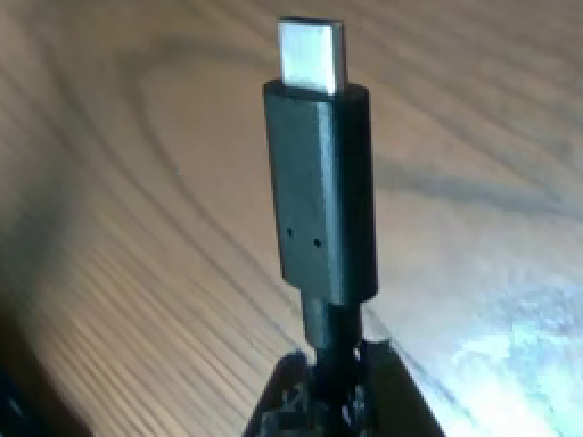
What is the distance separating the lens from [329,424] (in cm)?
7.7

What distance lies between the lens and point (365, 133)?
0.082 m

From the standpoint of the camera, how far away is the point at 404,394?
8.0cm

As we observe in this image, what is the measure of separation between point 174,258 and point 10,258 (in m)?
0.121

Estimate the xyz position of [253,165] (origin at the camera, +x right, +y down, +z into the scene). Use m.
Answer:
(-0.014, -0.022, 0.293)

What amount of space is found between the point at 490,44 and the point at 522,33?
1.1cm

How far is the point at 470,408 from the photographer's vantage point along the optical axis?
239mm

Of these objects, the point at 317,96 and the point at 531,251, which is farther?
the point at 531,251

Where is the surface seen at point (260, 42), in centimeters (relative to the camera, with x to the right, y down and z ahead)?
(-1.2, -7.1, 29.1)

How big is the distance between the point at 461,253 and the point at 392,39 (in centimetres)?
7.8

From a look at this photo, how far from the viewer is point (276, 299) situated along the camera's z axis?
28.5 cm

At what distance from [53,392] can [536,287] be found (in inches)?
9.58

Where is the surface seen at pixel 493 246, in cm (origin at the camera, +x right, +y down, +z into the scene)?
(6.4, 0.9, 23.4)

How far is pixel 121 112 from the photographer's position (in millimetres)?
341

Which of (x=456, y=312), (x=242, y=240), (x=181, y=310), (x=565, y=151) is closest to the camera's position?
(x=565, y=151)

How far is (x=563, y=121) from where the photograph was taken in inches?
8.66

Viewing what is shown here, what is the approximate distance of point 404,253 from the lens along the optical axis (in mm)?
253

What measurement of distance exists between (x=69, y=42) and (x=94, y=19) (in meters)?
0.021

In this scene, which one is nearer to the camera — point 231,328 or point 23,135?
point 231,328

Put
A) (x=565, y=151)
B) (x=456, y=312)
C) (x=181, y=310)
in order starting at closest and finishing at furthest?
1. (x=565, y=151)
2. (x=456, y=312)
3. (x=181, y=310)

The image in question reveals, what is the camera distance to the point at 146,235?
32.9cm
